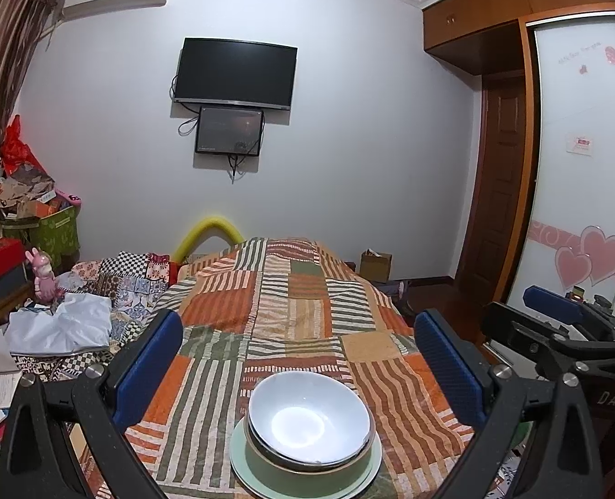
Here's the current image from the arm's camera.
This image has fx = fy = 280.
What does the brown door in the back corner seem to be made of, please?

Wood, it seems

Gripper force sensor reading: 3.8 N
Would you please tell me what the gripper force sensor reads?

The gripper force sensor reads 3.8 N.

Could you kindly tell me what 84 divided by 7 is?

84 divided by 7 is 12.

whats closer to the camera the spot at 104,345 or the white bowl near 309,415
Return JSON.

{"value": "white bowl near 309,415"}

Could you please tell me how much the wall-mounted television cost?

Sorry, I can't tell its price

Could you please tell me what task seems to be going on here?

Stacking or unstacking dishes

